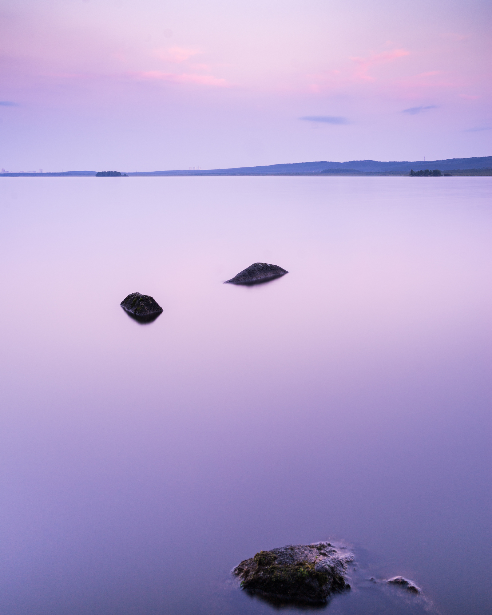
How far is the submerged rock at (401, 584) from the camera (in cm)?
454.3
